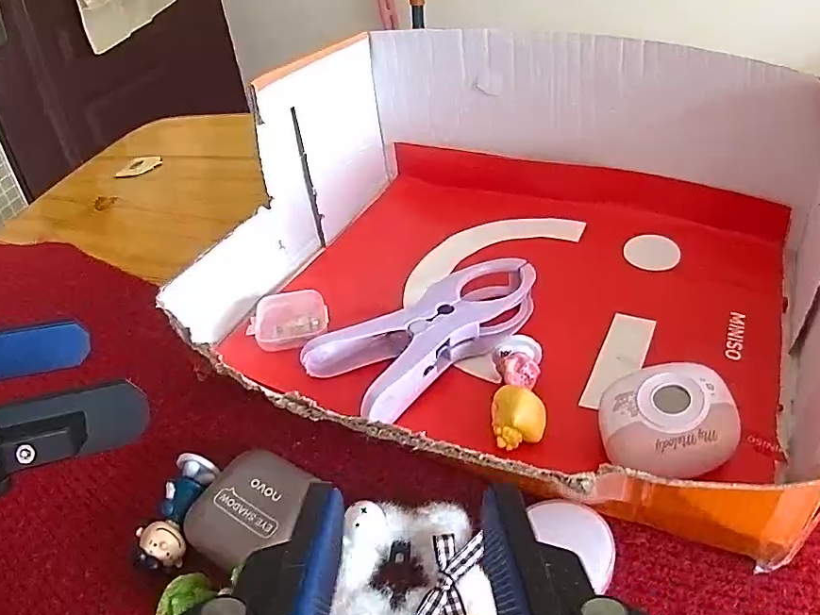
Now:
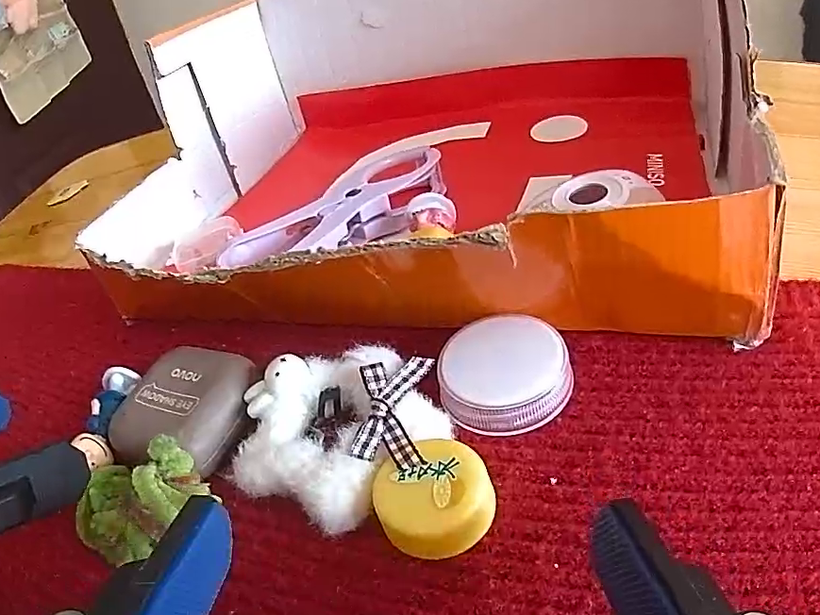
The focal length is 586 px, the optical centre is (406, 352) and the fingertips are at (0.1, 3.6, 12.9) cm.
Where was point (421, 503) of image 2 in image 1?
out of view
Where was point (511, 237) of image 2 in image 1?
[597, 483]
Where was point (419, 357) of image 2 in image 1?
[486, 530]
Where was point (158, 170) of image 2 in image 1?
[247, 217]
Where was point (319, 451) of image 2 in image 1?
[386, 608]
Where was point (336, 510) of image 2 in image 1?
out of view
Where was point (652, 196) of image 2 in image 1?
[727, 419]
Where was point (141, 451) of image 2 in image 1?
[219, 560]
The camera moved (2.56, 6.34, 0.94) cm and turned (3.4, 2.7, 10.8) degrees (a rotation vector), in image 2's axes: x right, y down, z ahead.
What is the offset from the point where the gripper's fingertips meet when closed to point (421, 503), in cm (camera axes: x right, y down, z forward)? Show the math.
Match in image 1: out of view, so can't triangulate
Depth by eye ≈ 13.7 cm
Right of the camera = (x − centre x) × depth / focal length = (421 − 406) × 13.7 / 586 = 0.4 cm
Down from the camera = (y − centre y) × depth / focal length = (503 − 352) × 13.7 / 586 = 3.5 cm
From the fingertips = (right, down, depth) − fingertips = (0.4, 3.5, 13.7) − (0.1, 3.6, 12.9) = (0.3, -0.1, 0.8) cm
Would the fingertips close on that exact spot? maybe
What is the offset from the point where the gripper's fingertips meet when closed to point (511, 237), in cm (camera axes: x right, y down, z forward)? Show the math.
Match in image 1: (597, 483)
Lens distortion: small
Without the rotation = (597, 483) rotated by (-3.4, -2.7, -10.8) degrees = (594, 482)
Parallax in y = 482 − 237 = 245 px
Pixels from centre = 482 − 352 = 130 px
Depth = (focal length × move down − pixels from centre × move ahead) / parallax = (586 × 6.34 − 130 × 0.94) / 245 = (3715.24 − 122.2) / 245 = 3593.04 / 245 = 14.7 cm
Right of the camera = (x − centre x) × depth / focal length = (511 − 406) × 14.7 / 586 = 2.6 cm
Down from the camera = (y − centre y) × depth / focal length = (237 − 352) × 14.7 / 586 = -2.9 cm
From the fingertips = (right, down, depth) − fingertips = (2.6, -2.9, 14.7) − (0.1, 3.6, 12.9) = (2.5, -6.5, 1.8) cm
Would the fingertips close on that exact spot? no
